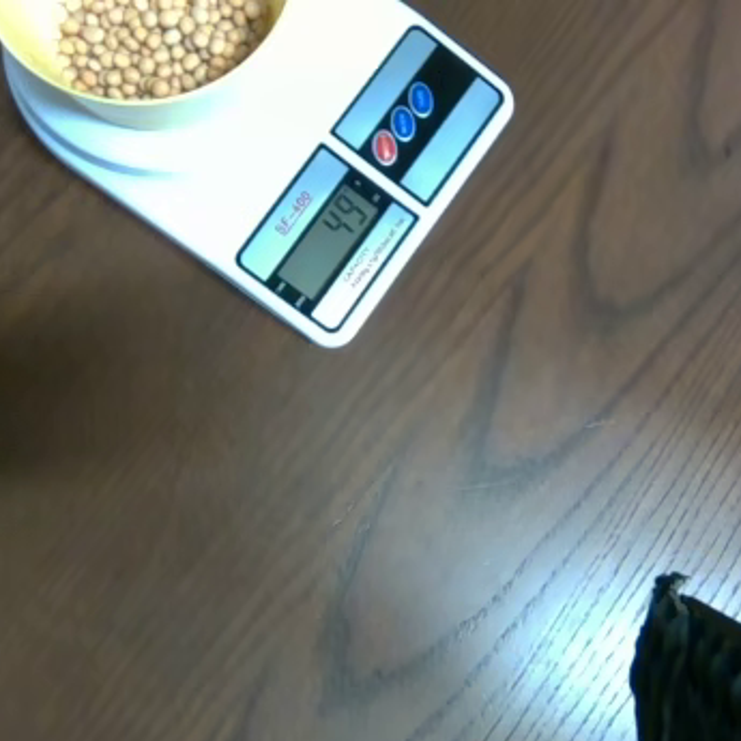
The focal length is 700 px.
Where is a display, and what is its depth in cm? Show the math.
Pixel: (344, 222)
Opposite edges: (294, 286), (361, 197)
Size in the image = √((361 − 294)² + (286 − 197)²) = 111 px
Physical size ≈ 5.1 cm
Distance from the camera = focal length × physical size / size in the image = 700 × 5.1 / 111 = 32.2 cm
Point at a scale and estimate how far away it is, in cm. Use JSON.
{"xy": [301, 185], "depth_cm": 31.0}
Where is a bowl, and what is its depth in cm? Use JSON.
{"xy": [24, 44], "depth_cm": 26.1}
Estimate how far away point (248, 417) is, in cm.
31.8
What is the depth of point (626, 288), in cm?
33.2
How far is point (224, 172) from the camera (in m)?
0.308
